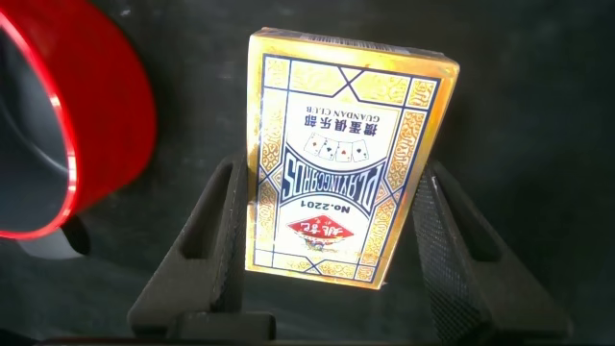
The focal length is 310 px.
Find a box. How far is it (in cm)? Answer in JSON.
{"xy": [349, 96], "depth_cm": 10.2}
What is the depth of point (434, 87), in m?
0.099
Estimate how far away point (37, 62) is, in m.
0.130
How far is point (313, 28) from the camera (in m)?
0.159
